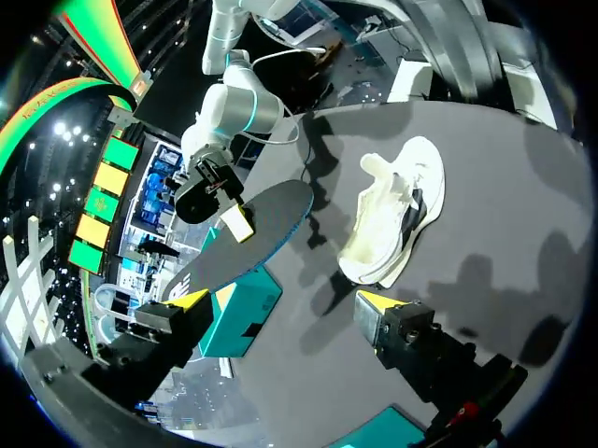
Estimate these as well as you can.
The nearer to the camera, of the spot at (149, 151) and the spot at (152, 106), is the spot at (152, 106).
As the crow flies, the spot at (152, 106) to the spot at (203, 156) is 80in.
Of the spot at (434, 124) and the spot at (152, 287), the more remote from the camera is the spot at (152, 287).
